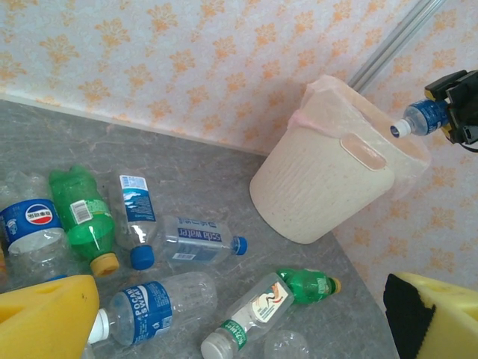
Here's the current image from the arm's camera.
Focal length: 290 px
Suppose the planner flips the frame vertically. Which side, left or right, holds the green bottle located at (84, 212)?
Left
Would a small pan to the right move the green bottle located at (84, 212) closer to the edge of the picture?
Yes
